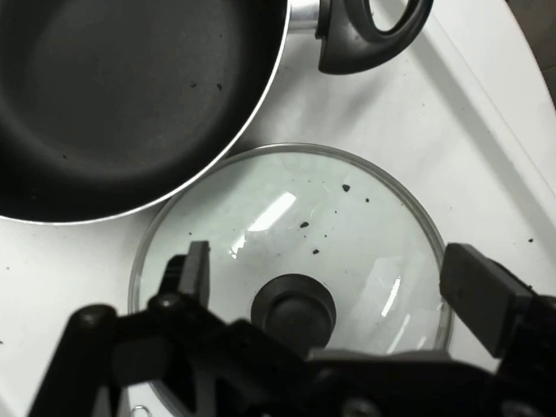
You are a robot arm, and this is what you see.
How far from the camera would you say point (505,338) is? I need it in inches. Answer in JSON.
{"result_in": 5.1}
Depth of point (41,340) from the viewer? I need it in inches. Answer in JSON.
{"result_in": 13.0}
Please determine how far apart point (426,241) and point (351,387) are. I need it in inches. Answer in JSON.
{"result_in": 11.2}
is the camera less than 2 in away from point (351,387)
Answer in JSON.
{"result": false}
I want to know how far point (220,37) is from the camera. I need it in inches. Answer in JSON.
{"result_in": 12.9}
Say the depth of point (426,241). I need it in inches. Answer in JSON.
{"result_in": 13.6}
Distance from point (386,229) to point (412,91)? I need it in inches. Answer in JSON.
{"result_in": 4.3}
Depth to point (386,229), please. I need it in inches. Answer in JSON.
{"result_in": 13.5}
